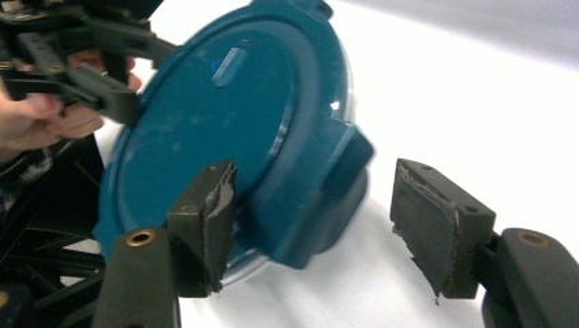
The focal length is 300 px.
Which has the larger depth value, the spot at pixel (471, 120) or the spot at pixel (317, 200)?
the spot at pixel (471, 120)
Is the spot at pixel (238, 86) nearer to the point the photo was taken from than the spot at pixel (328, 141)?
nope
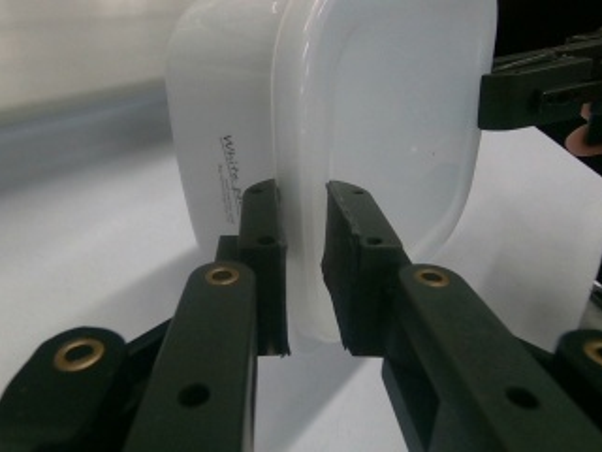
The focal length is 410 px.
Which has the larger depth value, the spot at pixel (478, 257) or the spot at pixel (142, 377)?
the spot at pixel (478, 257)
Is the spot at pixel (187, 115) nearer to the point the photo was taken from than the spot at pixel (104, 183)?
yep
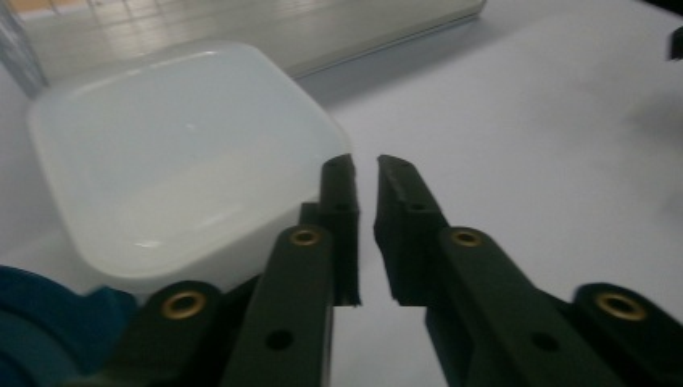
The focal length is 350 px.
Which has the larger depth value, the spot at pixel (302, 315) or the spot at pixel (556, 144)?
the spot at pixel (556, 144)
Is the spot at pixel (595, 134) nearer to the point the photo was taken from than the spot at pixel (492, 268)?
nope
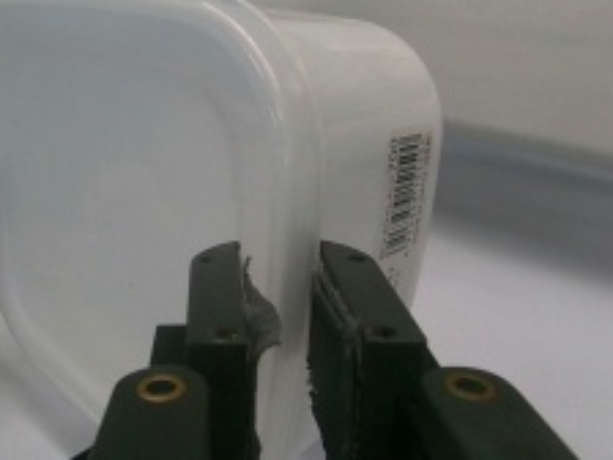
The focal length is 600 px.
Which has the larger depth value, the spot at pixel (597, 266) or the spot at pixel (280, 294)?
the spot at pixel (597, 266)
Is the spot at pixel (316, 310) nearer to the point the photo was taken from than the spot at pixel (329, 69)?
yep
